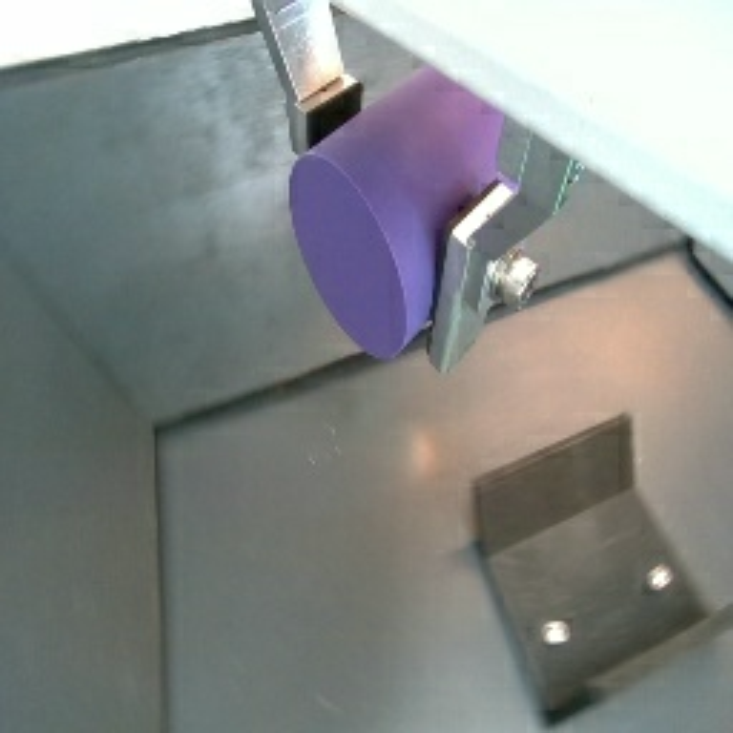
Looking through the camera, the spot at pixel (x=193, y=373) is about 34.1 centimetres away.
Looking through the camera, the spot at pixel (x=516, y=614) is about 27.3 centimetres away.
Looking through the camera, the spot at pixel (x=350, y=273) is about 13.4 centimetres away.
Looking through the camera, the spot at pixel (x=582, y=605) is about 27.5 centimetres away.
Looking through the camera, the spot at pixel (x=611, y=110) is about 6.2 centimetres away.
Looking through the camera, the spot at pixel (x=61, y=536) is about 25.1 centimetres away.
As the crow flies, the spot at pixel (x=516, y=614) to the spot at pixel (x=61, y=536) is 26.9 centimetres.
